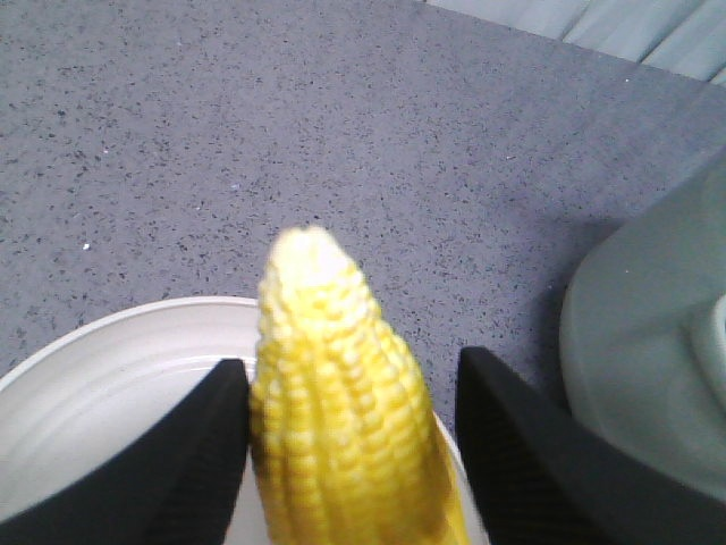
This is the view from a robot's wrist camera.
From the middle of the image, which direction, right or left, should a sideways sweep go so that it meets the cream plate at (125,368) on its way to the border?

left

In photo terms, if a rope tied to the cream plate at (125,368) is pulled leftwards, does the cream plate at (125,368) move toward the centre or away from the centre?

away from the centre

